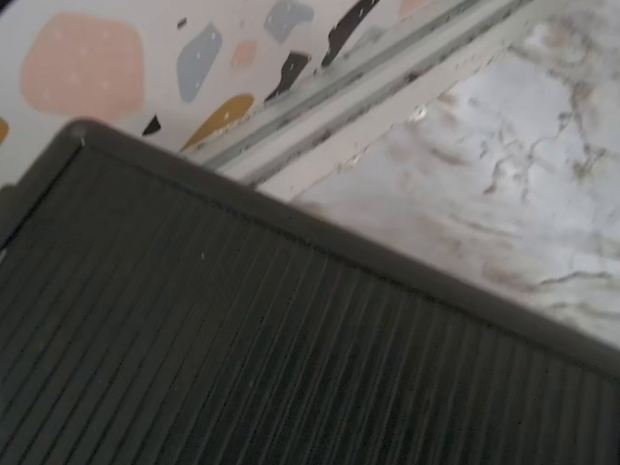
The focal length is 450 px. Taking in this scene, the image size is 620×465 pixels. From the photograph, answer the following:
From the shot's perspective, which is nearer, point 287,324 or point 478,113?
point 287,324

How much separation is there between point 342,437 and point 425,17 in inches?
12.27

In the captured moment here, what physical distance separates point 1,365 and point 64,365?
0.016 metres

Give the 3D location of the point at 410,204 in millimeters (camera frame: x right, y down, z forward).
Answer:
(50, -12, 240)

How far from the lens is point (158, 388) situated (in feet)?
0.367

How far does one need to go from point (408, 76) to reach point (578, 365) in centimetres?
19.8

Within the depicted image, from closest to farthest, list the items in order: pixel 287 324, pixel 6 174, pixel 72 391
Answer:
pixel 72 391 < pixel 287 324 < pixel 6 174

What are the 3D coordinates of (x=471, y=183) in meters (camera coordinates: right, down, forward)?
(0.084, -0.023, 0.253)

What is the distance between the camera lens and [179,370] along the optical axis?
115 mm

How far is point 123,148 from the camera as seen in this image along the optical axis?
0.505 feet

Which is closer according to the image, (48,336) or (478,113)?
(48,336)

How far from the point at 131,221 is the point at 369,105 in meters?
0.179

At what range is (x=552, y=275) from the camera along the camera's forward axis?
0.764 feet

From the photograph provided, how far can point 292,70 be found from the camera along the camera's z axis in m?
0.322

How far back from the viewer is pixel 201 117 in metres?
0.286

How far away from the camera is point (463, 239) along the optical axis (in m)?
0.234

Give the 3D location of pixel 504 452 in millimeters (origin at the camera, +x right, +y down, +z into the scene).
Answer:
(51, 55, 122)

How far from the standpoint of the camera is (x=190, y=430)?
10.8 cm

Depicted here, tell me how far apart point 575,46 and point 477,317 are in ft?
0.850

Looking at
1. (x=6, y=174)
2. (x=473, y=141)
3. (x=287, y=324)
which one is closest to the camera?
(x=287, y=324)

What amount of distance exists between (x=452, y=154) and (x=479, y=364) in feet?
0.491

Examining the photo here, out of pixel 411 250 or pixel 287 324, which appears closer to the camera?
pixel 287 324

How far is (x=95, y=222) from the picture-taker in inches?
5.25
